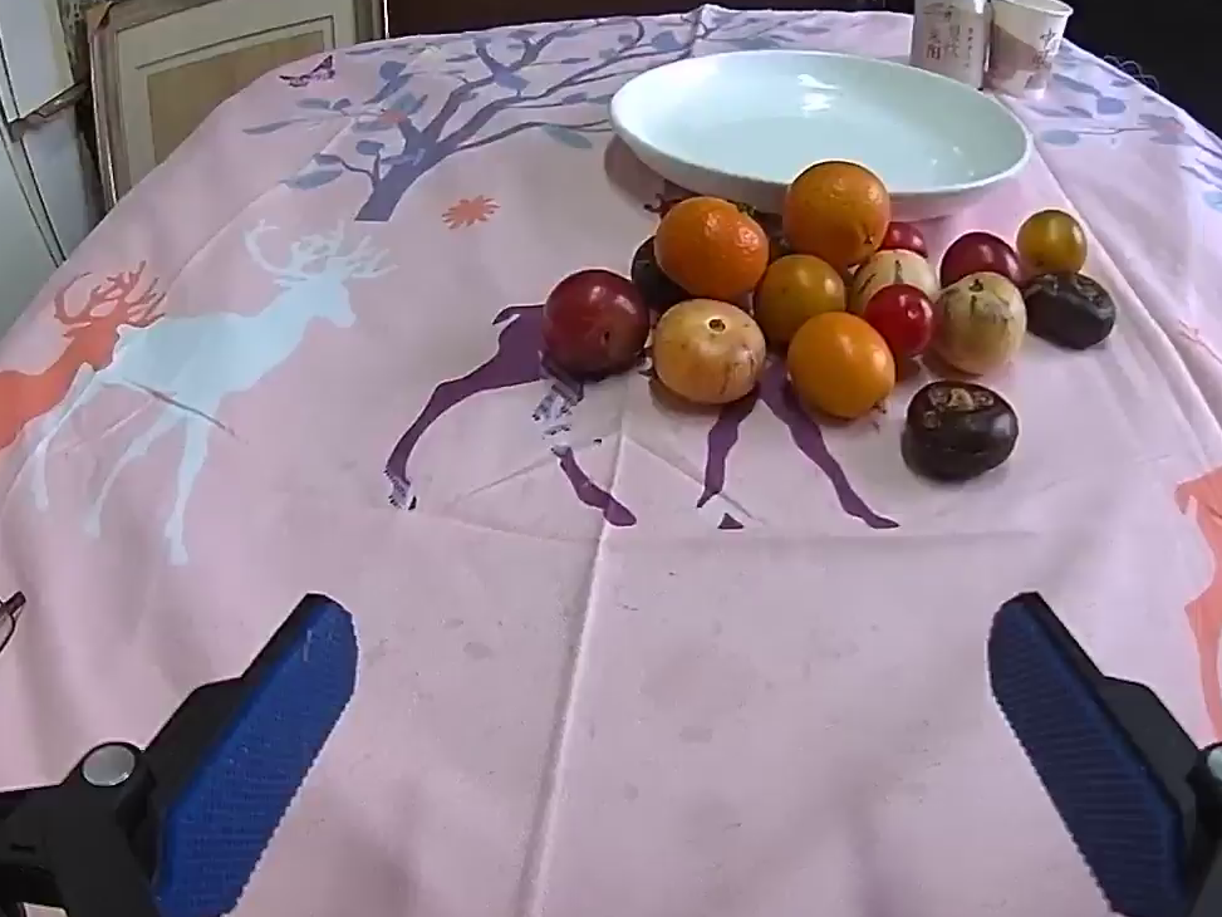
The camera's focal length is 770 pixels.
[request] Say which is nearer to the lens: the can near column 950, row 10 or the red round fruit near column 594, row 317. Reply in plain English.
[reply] Looking at the can near column 950, row 10 and the red round fruit near column 594, row 317, what sits nearer the lens is the red round fruit.
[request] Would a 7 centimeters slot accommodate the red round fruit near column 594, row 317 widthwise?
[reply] Yep
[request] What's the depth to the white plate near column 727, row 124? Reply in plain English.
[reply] The distance between the camera and the white plate near column 727, row 124 comes out to 48.9 centimeters.
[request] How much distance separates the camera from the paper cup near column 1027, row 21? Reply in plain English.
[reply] The camera sees the paper cup near column 1027, row 21 at a depth of 52.3 centimeters.
